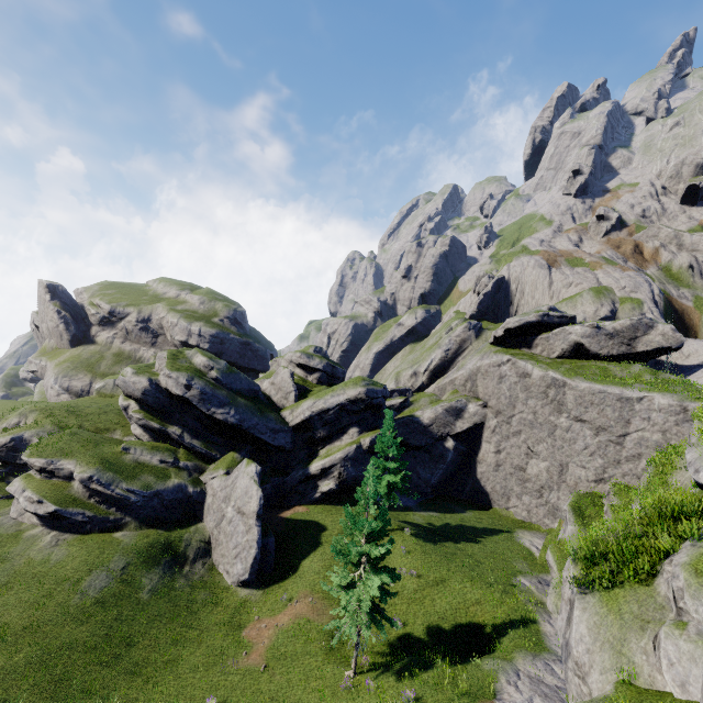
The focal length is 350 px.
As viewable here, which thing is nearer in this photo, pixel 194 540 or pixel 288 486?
pixel 194 540

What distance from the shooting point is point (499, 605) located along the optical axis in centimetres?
2294

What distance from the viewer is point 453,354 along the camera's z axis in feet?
187

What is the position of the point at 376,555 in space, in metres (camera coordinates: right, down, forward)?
(1.30, 10.74, 18.53)

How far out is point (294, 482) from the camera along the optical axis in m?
37.5

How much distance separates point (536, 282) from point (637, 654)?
6298cm

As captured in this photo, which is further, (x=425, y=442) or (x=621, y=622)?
(x=425, y=442)

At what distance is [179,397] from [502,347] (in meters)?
38.5

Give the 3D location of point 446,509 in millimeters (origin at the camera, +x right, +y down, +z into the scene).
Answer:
(10584, 17559, 39156)

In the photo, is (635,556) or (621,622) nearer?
(621,622)

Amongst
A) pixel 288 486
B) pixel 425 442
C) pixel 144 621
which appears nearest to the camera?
pixel 144 621

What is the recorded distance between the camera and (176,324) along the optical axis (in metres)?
58.1

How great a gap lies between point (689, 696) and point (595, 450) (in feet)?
84.8

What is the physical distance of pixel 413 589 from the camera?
81.4 ft

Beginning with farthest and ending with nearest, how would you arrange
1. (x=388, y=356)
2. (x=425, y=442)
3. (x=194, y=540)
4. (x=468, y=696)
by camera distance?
(x=388, y=356), (x=425, y=442), (x=194, y=540), (x=468, y=696)

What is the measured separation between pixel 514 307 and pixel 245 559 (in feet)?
198

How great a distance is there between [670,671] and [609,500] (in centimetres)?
2193

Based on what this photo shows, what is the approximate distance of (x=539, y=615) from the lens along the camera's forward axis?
21906mm

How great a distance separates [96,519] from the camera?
2780cm

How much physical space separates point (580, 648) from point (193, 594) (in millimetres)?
24723

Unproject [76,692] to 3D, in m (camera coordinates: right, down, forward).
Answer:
(-14.01, 17.36, 17.89)

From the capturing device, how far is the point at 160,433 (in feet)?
116

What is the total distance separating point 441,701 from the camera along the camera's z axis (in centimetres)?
1518
